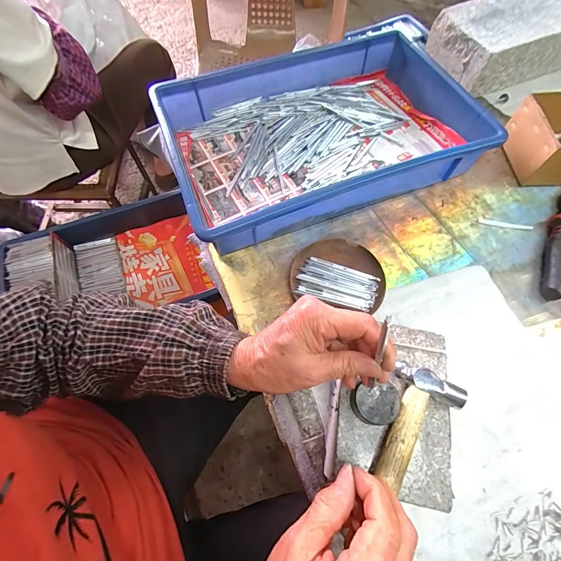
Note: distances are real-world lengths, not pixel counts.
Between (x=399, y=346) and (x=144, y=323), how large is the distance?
238 millimetres

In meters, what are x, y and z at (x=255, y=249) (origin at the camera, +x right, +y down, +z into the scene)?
(-0.034, -0.043, 0.415)

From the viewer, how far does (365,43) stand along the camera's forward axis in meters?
0.499

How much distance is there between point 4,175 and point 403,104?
802 mm

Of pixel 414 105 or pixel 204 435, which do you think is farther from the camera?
pixel 414 105

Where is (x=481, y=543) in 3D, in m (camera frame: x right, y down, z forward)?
(0.186, 0.244, 0.280)

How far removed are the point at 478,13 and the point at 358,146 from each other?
30.6cm

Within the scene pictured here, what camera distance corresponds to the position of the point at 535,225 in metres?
0.423

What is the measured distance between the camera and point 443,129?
1.556ft

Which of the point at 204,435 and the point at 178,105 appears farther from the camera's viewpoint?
the point at 178,105

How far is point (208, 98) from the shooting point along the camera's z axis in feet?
1.564

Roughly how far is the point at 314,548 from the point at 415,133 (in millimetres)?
552

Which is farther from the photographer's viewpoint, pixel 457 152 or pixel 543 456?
pixel 457 152

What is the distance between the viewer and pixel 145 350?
0.251 m

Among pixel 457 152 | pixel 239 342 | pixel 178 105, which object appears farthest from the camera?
pixel 178 105

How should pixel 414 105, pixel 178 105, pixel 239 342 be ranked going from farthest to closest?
pixel 414 105 > pixel 178 105 > pixel 239 342

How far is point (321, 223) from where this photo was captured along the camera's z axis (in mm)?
429

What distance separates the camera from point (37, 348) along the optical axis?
251mm

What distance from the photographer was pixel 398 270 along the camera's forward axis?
39.7cm

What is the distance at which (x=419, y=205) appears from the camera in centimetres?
44.6

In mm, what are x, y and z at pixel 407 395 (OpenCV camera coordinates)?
(112, 101, 267)

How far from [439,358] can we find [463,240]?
20.4 cm

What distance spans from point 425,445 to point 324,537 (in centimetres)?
12.5
